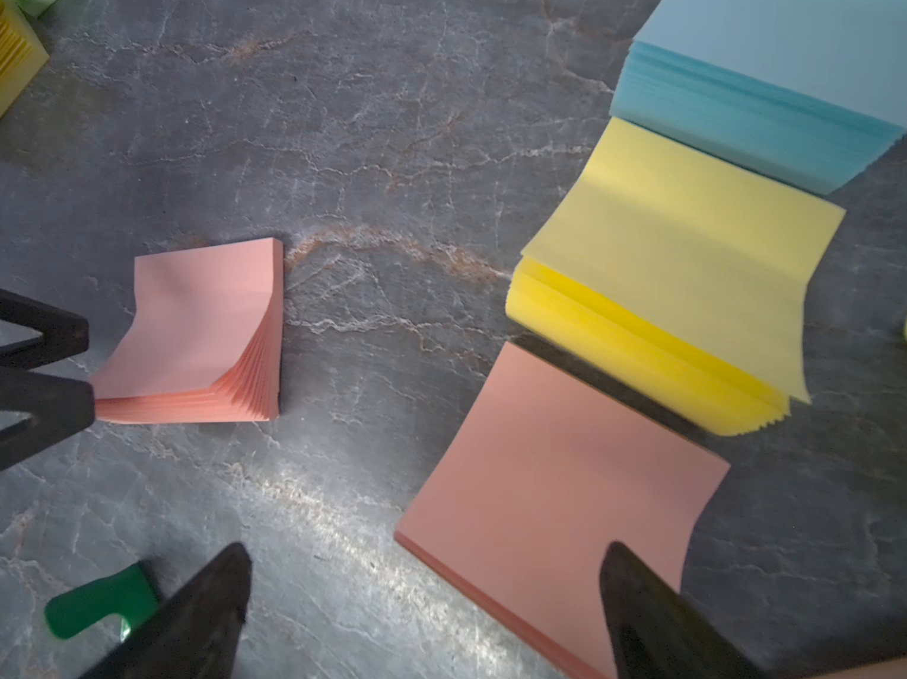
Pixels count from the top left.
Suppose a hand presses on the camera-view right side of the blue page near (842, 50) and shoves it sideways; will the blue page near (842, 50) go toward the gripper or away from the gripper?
Toward the gripper
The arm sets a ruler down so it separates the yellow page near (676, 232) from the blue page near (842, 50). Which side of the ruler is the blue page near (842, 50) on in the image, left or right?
Right
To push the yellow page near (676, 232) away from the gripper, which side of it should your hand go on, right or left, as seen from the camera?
Left
